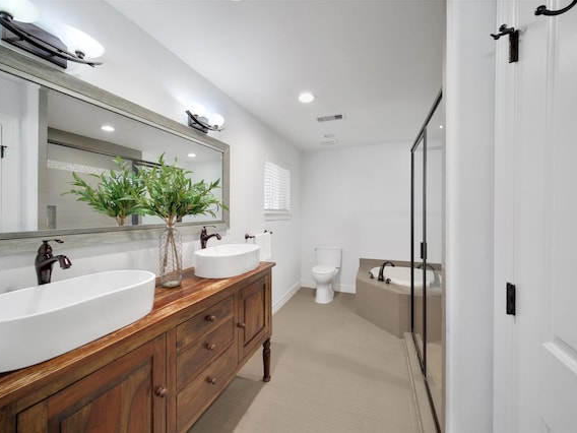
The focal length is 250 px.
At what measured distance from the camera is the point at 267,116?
9.10ft

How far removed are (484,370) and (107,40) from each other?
88.2 inches

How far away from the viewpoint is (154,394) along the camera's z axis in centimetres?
94

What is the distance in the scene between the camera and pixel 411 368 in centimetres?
214

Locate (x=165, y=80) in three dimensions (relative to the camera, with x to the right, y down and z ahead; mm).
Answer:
(-822, -896, 1619)

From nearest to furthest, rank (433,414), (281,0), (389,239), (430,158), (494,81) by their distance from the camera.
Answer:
(494,81) → (281,0) → (433,414) → (430,158) → (389,239)

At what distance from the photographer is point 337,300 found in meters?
3.79

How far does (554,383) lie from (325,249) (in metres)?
3.44

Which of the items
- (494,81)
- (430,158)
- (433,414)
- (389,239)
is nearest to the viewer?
(494,81)

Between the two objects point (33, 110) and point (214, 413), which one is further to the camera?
point (214, 413)

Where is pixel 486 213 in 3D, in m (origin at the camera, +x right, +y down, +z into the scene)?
(0.69, -0.01, 0.91)

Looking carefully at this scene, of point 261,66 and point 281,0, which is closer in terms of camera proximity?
point 281,0

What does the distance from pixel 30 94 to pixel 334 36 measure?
1.56m

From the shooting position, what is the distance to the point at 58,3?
3.51ft

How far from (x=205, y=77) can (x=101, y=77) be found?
88cm

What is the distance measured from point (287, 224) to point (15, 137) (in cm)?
312

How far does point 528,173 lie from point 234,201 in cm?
204

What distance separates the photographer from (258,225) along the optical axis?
2867 millimetres

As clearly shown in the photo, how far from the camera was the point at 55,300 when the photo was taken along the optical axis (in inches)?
37.9

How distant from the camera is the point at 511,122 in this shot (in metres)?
0.81

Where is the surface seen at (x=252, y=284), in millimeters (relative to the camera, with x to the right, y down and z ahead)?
(-252, 455, 1688)

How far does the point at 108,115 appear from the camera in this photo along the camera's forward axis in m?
1.28

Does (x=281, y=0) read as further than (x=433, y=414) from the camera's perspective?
No
